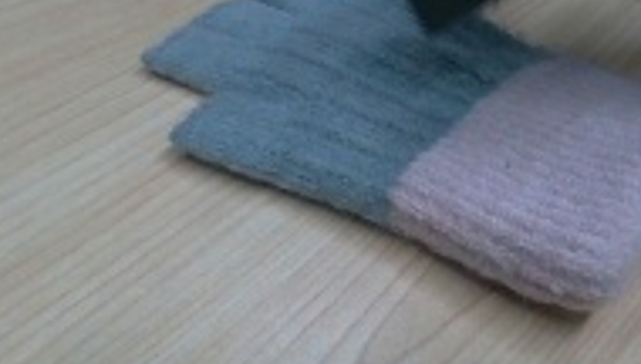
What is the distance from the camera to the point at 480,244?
0.16 m

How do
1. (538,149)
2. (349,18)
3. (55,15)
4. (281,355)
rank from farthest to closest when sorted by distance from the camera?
(55,15) > (349,18) > (538,149) > (281,355)

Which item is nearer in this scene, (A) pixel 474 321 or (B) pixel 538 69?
(A) pixel 474 321

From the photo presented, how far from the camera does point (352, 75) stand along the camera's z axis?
212 mm

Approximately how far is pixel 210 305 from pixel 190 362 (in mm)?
15

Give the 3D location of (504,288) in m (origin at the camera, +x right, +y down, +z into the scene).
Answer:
(0.041, 0.024, 0.168)

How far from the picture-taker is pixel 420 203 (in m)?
0.17

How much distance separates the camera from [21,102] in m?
0.22

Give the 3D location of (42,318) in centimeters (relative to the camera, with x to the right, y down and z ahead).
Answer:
(-6.2, 3.0, 15.7)

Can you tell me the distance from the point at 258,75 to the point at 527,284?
0.10 metres

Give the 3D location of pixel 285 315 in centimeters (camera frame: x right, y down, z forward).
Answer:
(-0.8, 2.9, 16.0)

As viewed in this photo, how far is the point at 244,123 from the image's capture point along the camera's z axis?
0.650 ft

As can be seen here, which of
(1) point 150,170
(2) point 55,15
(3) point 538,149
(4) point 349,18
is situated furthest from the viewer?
(2) point 55,15

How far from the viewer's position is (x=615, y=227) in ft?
0.51

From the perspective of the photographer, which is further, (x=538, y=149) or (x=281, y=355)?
(x=538, y=149)

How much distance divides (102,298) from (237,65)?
0.09 m

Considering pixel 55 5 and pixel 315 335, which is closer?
pixel 315 335

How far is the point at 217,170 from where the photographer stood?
0.646 feet

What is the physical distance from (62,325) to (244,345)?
1.59 inches

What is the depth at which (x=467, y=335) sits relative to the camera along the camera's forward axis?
0.16 m

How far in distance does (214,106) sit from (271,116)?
18 mm

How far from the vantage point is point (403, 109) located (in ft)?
0.65
